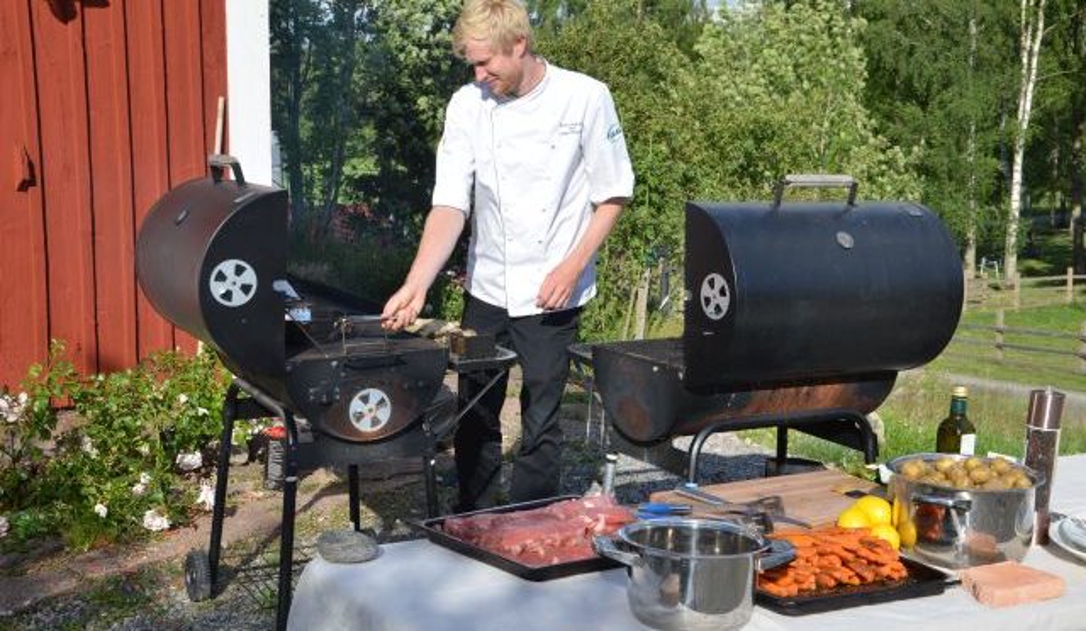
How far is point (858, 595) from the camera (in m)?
2.27
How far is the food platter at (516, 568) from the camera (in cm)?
239.5
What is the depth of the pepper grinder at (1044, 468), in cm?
288.3
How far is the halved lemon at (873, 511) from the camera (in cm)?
267.2
